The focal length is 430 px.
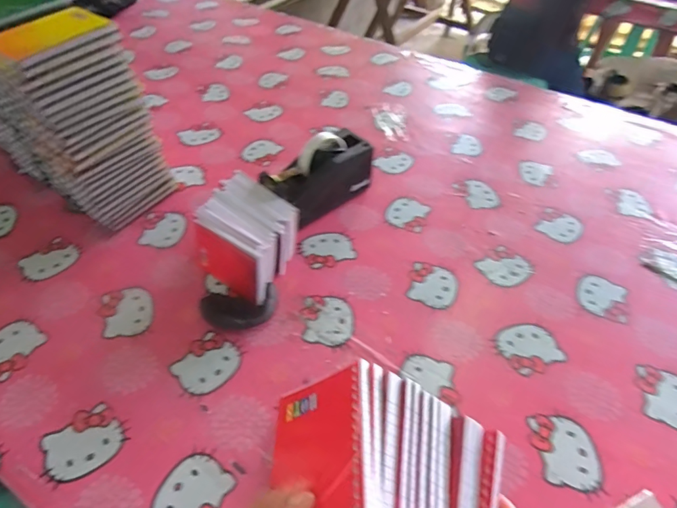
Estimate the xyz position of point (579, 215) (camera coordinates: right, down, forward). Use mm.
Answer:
(424, -67, 757)

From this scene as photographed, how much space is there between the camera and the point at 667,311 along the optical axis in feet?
2.043

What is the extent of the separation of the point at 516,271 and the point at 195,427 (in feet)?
1.633

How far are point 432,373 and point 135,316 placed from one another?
0.405 m

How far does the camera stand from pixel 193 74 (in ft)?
3.454

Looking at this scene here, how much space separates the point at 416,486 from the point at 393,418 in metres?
0.039

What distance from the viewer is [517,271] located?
0.662 metres

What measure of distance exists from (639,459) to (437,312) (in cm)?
27.8

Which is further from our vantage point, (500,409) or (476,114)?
(476,114)

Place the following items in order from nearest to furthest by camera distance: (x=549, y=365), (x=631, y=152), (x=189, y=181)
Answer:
(x=549, y=365), (x=189, y=181), (x=631, y=152)

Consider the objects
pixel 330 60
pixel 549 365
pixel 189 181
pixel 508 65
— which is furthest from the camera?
pixel 508 65

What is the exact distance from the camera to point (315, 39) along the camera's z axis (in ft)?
3.898

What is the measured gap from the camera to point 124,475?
0.461m

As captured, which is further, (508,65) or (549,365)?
(508,65)

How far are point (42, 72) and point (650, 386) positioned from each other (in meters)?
0.828

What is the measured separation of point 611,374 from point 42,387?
28.15 inches

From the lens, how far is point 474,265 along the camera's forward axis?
66.6 centimetres

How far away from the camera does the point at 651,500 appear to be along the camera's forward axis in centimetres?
45.3

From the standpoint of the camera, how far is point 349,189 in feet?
2.415

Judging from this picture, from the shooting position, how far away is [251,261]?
0.550m

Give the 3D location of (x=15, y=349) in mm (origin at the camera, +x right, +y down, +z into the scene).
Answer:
(-414, 123, 551)

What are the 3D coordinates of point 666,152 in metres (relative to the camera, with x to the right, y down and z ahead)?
(0.689, -0.213, 0.903)

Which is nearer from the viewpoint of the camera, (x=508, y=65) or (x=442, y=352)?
(x=442, y=352)
